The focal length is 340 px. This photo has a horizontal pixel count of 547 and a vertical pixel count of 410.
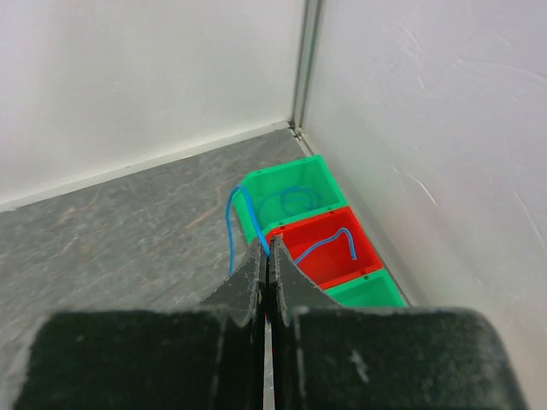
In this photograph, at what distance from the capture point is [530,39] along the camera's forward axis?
12.01 inches

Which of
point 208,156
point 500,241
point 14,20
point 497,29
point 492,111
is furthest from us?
point 208,156

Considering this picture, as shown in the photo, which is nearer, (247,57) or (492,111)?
(492,111)

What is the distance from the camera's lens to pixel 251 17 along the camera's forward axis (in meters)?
0.569

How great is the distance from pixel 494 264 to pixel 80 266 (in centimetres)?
63.9

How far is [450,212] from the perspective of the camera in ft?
1.516

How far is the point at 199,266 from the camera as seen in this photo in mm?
589

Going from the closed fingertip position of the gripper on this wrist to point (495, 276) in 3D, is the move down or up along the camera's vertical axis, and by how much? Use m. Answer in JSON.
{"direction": "down", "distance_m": 0.073}

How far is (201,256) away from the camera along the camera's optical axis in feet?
1.967

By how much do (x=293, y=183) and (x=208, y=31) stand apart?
1.018 feet

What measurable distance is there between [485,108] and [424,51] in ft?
0.358

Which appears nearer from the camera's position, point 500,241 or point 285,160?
point 500,241

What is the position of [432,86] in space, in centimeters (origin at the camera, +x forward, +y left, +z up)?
(42.3, -20.5, 15.2)

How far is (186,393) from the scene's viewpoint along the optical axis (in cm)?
2.9

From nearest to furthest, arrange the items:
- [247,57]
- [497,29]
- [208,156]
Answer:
[497,29]
[247,57]
[208,156]

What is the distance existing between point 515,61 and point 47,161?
730 mm

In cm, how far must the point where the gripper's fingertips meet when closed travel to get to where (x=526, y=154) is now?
33.3

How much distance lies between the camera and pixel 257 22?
1.908 ft

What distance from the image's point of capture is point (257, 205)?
66.0 cm

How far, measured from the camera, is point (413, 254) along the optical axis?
0.574m

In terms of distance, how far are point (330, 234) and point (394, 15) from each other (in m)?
0.359

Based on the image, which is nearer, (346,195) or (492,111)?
(492,111)

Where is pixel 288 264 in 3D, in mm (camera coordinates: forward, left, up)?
(112, -5, -20)

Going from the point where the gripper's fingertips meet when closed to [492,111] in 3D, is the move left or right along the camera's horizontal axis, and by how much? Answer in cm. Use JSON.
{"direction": "right", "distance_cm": 24.2}

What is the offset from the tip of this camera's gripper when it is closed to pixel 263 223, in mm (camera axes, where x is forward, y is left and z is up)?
(493, 14, -16)

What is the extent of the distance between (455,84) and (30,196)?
0.750 metres

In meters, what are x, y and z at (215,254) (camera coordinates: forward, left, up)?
(0.604, 0.101, -0.088)
